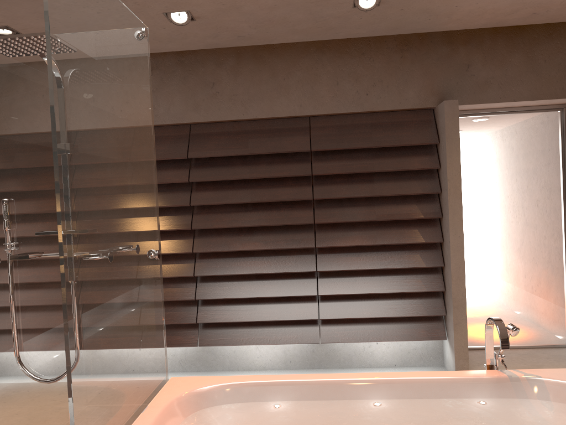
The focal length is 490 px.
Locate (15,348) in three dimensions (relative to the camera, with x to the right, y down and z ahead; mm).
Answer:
(-1320, 670, 2421)

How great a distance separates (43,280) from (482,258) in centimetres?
331

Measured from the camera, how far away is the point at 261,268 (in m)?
3.90

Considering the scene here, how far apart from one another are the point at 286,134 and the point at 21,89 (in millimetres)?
1997

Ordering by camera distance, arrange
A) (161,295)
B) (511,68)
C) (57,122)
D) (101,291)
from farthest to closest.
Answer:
(511,68) → (161,295) → (101,291) → (57,122)

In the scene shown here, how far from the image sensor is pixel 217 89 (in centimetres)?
394

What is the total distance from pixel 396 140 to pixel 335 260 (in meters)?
1.05

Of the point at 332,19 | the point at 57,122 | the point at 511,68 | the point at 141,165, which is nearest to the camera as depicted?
the point at 57,122

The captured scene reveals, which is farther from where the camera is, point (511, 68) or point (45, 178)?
point (511, 68)

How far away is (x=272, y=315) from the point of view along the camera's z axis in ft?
12.8

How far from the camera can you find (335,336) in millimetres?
3872

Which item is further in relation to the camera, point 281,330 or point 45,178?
point 281,330

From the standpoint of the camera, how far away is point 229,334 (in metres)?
3.96

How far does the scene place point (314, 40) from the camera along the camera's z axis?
11.8 ft

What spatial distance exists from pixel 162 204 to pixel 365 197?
1.62m

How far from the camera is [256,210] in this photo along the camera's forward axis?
12.9 ft

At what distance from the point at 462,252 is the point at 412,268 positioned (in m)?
0.44

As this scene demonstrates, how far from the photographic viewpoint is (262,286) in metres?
3.93

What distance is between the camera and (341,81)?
3.86 m

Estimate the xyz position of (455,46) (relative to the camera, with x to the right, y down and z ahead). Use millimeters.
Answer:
(1334, -1283, 3787)

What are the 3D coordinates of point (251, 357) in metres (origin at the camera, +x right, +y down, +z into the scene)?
(-0.27, 1.21, 4.09)

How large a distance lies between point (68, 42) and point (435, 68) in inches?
117

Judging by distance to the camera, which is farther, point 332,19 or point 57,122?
point 332,19
